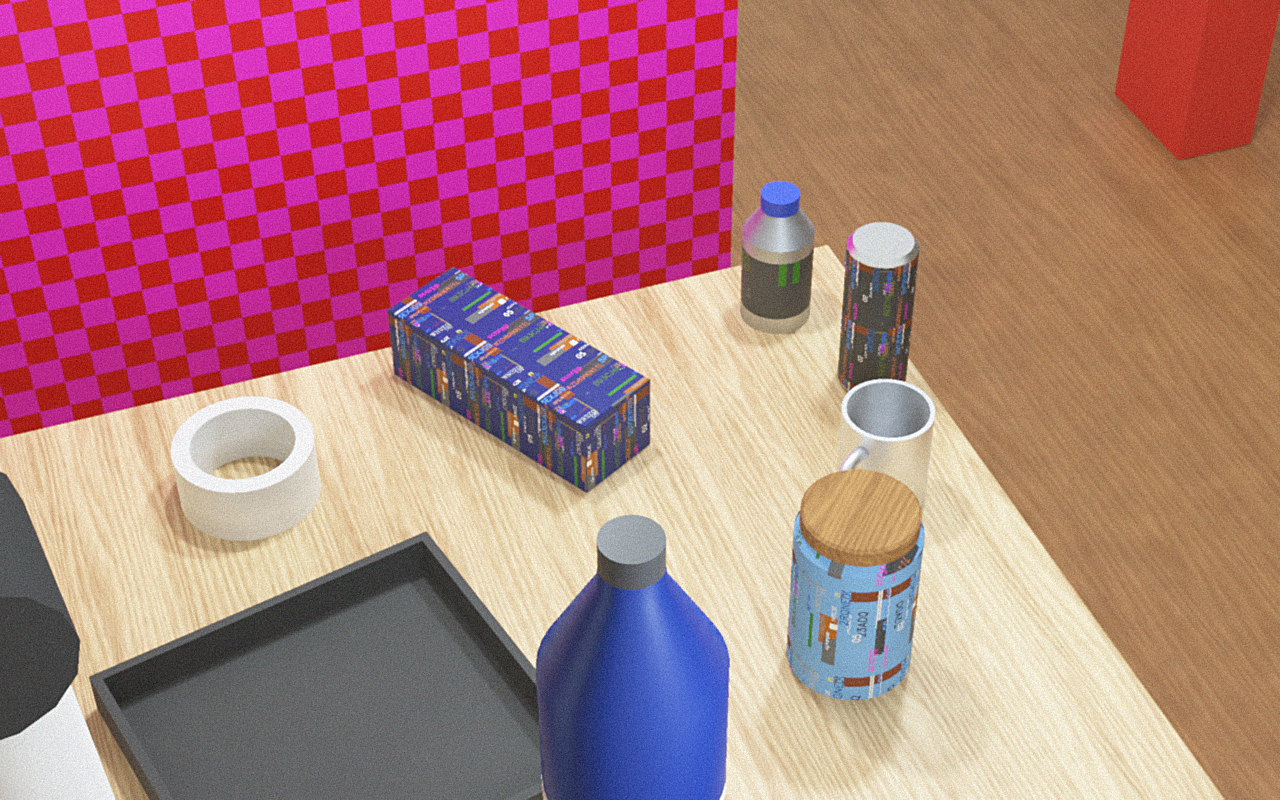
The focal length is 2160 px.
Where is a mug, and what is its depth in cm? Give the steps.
Position in the image: (892, 420)
Endpoints: (840, 437), (930, 447)
Size in pixels = √((930 - 840)² + (447 - 437)²) = 91 px
Actual size ≈ 6.3 cm
Depth = focal length × actual size / size in pixels = 2160 × 6.3 / 91 = 149.5 cm
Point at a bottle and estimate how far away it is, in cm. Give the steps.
Position in the image: (633, 682)
Endpoints: (536, 657), (729, 657)
Size in pixels = 729 - 536 = 193 px
Actual size ≈ 8.7 cm
Depth = focal length × actual size / size in pixels = 2160 × 8.7 / 193 = 97.4 cm
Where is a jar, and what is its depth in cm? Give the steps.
Position in the image: (854, 584)
Endpoints: (849, 699), (862, 469)
Size in pixels = √((862 - 849)² + (699 - 469)²) = 230 px
Actual size ≈ 15.5 cm
Depth = focal length × actual size / size in pixels = 2160 × 15.5 / 230 = 145.6 cm
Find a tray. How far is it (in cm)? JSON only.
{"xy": [336, 694], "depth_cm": 142.5}
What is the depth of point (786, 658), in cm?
145.1
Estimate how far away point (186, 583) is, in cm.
150.6
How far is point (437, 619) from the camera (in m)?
1.475
